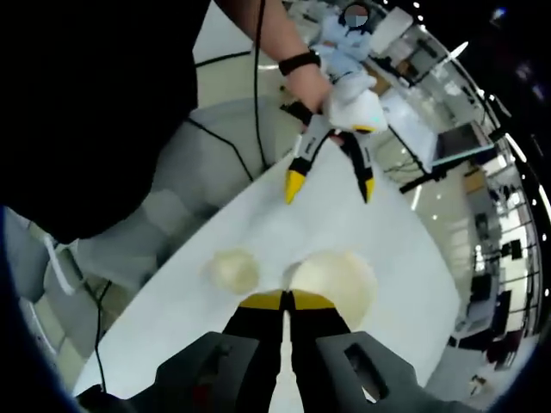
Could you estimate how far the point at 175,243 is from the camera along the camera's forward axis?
1.060 feet

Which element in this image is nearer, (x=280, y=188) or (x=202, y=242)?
(x=202, y=242)

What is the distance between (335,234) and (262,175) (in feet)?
0.715

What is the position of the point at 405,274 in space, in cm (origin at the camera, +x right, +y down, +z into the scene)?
(38.7, 20.6, 46.7)

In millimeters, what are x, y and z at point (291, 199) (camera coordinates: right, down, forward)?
(10, -15, 270)

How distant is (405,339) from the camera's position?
0.398 meters

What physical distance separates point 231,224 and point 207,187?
0.288 feet

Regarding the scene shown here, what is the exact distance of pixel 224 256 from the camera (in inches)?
9.60

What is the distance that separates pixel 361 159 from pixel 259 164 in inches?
8.59

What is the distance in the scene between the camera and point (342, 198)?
461 millimetres

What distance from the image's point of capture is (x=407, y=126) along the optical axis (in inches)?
18.73

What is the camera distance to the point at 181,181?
0.923 ft

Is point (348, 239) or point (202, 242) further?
point (348, 239)

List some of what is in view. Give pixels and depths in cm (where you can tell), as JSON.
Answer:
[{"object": "open cup", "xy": [231, 272], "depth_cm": 23.9}, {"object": "held cup", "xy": [333, 280]}]

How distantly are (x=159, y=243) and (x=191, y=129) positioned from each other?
22.2cm

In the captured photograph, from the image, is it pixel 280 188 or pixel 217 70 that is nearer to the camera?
pixel 280 188

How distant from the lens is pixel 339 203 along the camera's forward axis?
1.485 ft

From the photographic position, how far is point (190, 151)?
0.264 metres
